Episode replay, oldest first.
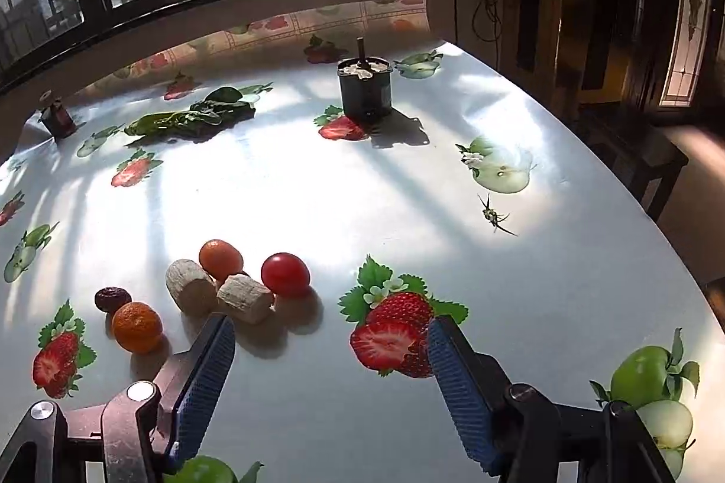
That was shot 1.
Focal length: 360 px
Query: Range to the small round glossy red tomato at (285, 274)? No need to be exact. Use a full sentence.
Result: Along the camera's viewing axis, the small round glossy red tomato at (285, 274) is 23 centimeters out.
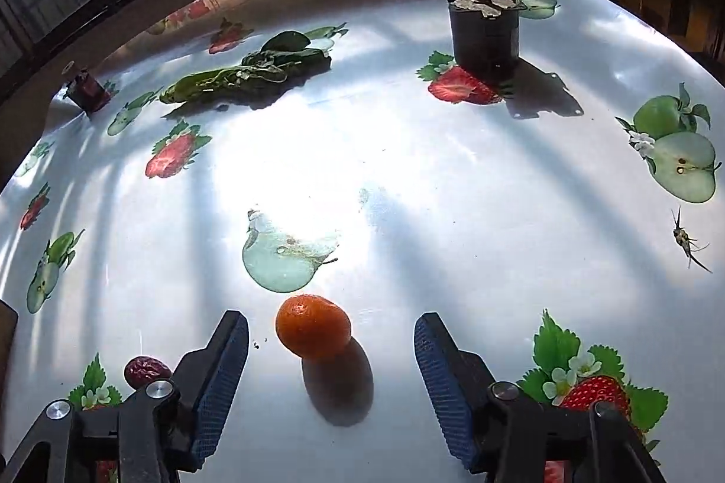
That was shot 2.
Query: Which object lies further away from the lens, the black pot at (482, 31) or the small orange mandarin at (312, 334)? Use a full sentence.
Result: Ranking the black pot at (482, 31) and the small orange mandarin at (312, 334) by depth, the farther comes out as the black pot.
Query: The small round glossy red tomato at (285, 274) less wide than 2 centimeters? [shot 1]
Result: no
